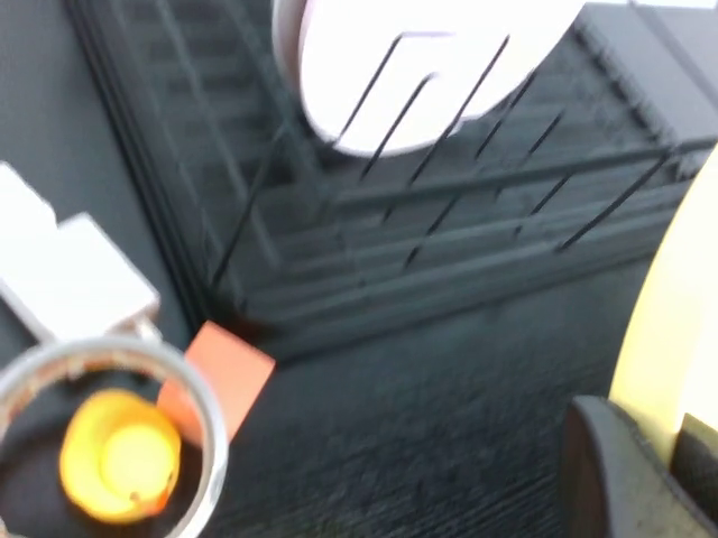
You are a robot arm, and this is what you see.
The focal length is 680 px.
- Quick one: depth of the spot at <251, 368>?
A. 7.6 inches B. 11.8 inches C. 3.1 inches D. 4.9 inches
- B.
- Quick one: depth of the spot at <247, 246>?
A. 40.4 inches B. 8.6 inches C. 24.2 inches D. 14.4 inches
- D.
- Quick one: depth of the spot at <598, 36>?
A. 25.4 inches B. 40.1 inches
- A.
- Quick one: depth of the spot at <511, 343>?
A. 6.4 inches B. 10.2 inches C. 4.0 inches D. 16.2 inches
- D.
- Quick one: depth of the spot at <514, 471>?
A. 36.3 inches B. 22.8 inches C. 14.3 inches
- C.
